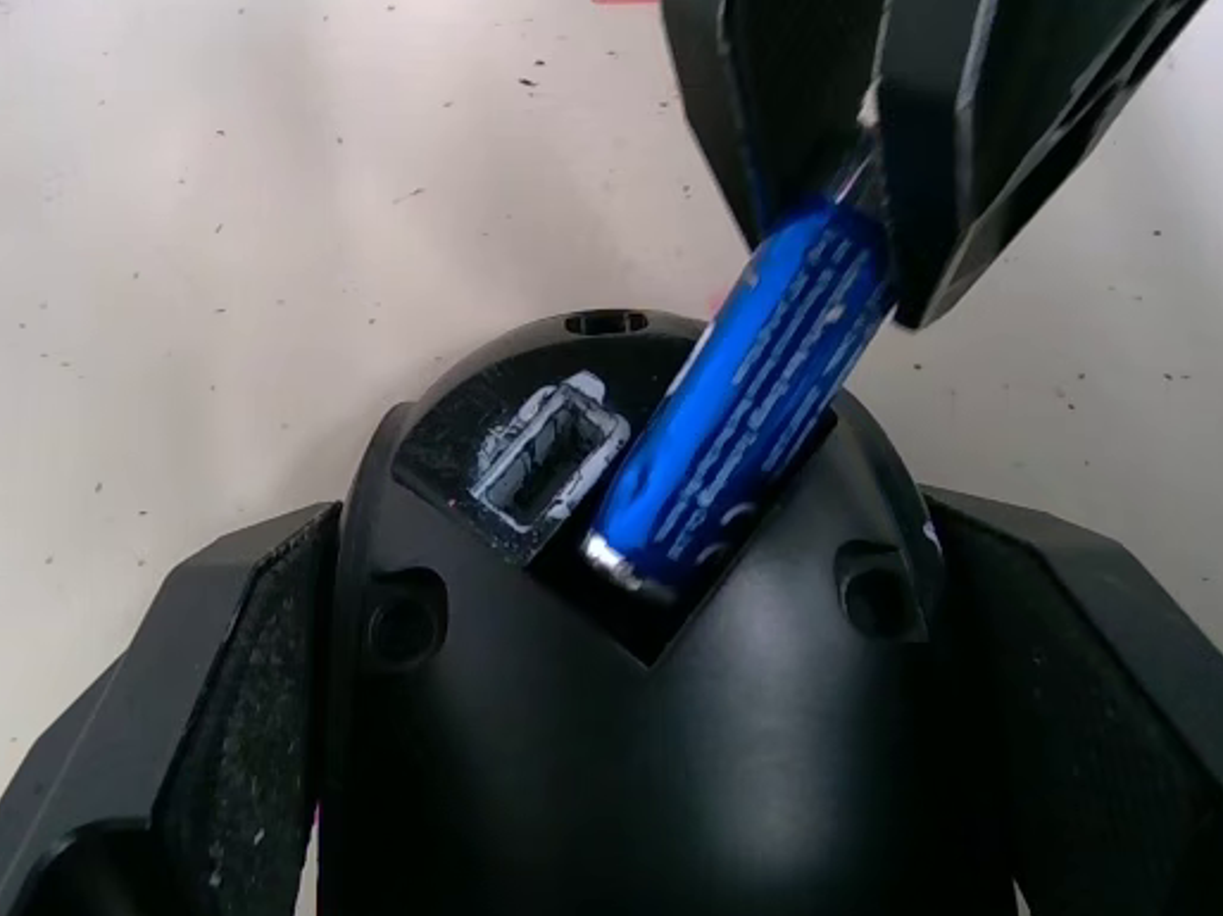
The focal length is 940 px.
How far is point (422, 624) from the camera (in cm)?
7.8
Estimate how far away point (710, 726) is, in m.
0.076
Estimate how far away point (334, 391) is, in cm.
11.7
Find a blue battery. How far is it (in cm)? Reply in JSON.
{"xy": [810, 300], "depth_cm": 8.3}
